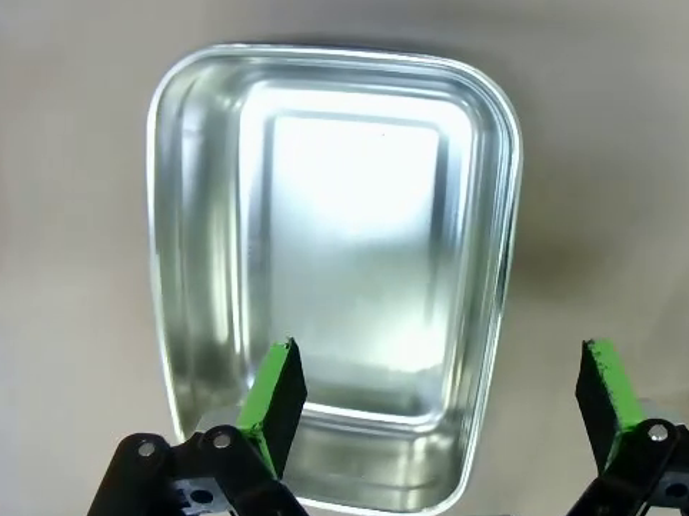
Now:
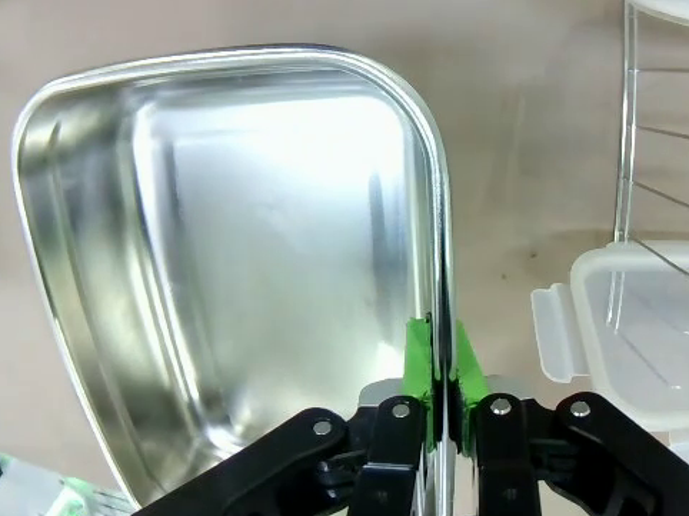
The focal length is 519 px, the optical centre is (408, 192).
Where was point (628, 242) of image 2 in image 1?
out of view
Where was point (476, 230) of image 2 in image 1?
[635, 371]
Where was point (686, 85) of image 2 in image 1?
out of view
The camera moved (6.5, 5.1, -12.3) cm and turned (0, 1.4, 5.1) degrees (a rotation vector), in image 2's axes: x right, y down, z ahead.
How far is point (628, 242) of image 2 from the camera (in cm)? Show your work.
Match in image 1: out of view, so can't triangulate
Depth by eye: about 33.7 cm
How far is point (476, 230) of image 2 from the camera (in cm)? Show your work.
Match in image 1: (635, 371)
Lens distortion: too large to triangulate
Depth by eye: about 35.0 cm
